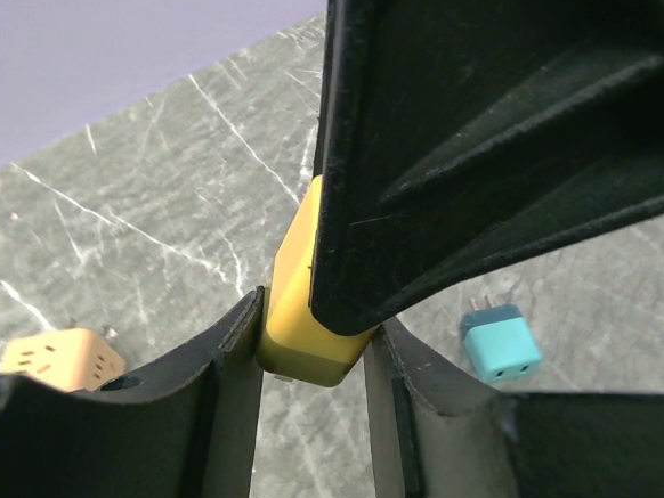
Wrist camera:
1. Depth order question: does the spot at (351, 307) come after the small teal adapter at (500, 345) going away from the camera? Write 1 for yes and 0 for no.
0
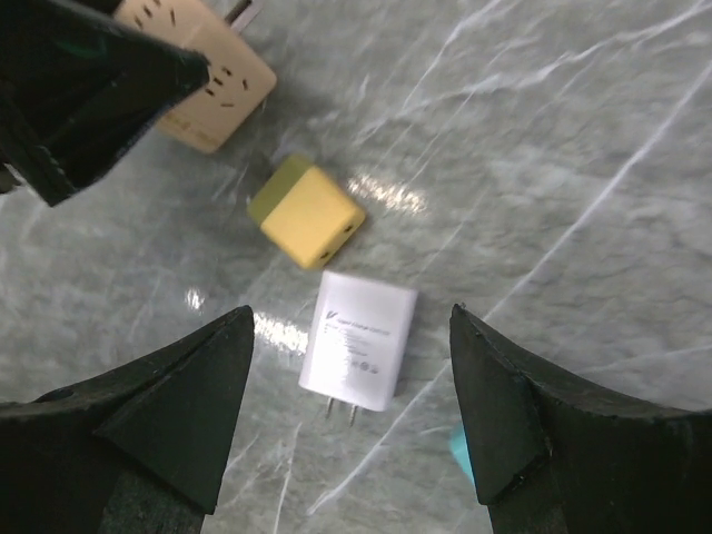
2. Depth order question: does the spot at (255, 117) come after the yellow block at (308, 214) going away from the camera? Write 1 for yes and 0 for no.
1
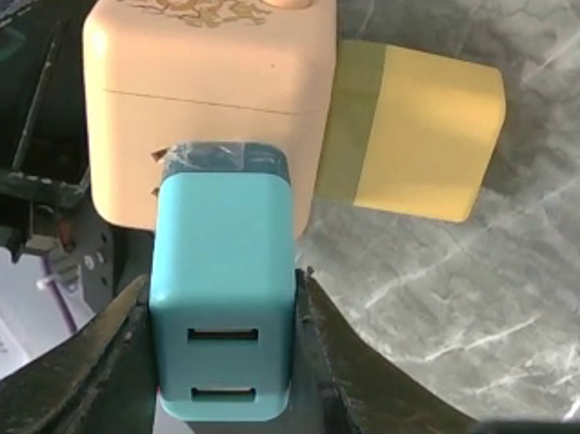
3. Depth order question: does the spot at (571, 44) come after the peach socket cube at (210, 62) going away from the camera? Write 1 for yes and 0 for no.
1
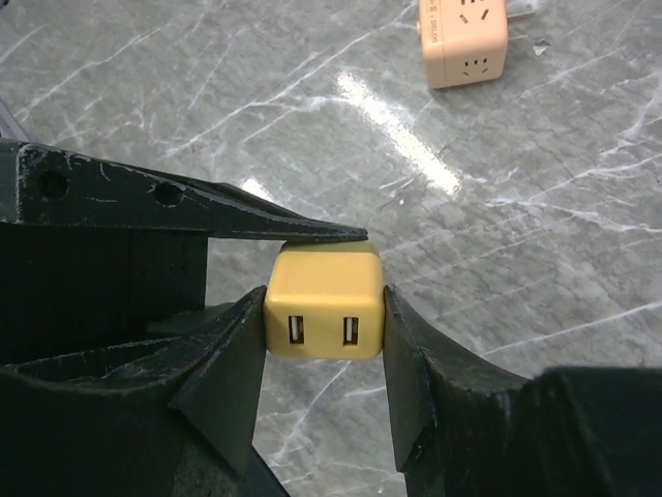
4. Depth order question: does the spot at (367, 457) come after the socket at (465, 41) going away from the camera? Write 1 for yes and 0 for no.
1
